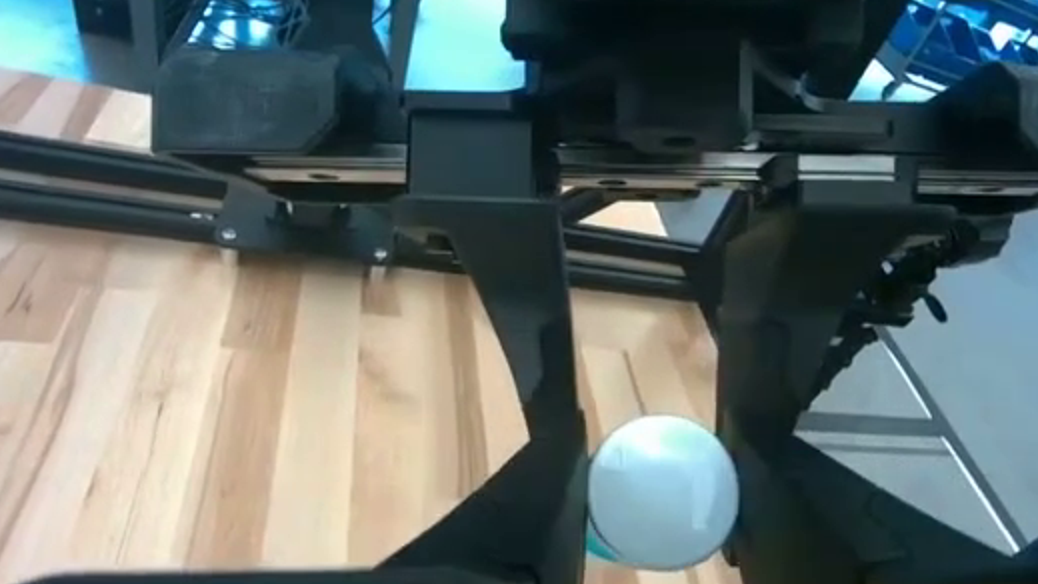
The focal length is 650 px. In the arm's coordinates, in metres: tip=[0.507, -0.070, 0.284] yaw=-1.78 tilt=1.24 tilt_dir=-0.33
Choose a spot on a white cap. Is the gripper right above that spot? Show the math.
White cap: pixel (665, 477)
Where the gripper would land: below the picture
Error right in the picture ≈ -0.004 m
Error up in the picture ≈ -0.016 m, after correcting for the viewing angle (in raw pixels, the point is above the landing spot)
Picture right, in the arm's axes = (cos(yaw), sin(yaw)) = (cos(-1.78), sin(-1.78)) = (-0.208, -0.978)
Picture up, in the arm's axes = (-sin(yaw), cos(yaw)) = (0.978, -0.208)
Move = error right × picture right + error up × picture up = -0.004 × (-0.208, -0.978) + (-0.016) × (0.978, -0.208) = (-0.015, 0.007) m
Target = tip + move = (0.507, -0.070) + (-0.015, 0.007) = (0.492, -0.063) m
Distance to move = √((-0.015)² + 0.007²) = 0.017 m
Lined up (within 0.02 m)? 0.017 < 0.02, so yes
